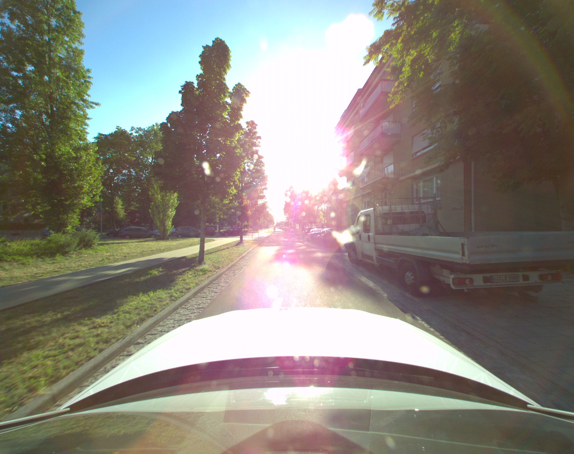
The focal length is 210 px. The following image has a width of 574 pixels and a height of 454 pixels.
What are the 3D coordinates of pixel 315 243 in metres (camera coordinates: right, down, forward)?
(2.24, 1.62, 19.72)

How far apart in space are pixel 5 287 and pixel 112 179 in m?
38.7

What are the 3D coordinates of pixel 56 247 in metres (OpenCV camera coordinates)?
(-10.24, 0.93, 9.40)

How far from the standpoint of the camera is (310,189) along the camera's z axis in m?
58.7

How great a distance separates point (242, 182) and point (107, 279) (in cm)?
1146

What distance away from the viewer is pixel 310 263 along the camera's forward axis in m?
8.96

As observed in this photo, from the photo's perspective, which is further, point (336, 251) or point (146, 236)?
point (146, 236)

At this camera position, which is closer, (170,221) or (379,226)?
(379,226)

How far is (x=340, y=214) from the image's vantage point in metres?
30.1

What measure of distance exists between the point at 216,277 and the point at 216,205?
5024cm

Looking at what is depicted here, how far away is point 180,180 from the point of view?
7017 mm

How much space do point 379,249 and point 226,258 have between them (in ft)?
22.6

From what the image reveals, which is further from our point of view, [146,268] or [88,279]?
[146,268]

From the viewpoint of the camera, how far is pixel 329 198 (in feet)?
94.4

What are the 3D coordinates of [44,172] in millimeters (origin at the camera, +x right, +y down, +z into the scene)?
(-17289, -3685, 15064)

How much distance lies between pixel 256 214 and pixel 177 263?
49.3 m

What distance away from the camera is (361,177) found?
59.9 feet

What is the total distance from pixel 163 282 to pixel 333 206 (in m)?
27.7

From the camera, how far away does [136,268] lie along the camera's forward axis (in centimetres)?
745

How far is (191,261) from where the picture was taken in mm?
9064

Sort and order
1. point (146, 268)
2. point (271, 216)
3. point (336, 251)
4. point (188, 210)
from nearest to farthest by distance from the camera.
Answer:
1. point (146, 268)
2. point (336, 251)
3. point (188, 210)
4. point (271, 216)

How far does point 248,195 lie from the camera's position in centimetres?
1821

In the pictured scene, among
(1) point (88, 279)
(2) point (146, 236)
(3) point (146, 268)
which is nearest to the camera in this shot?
(1) point (88, 279)
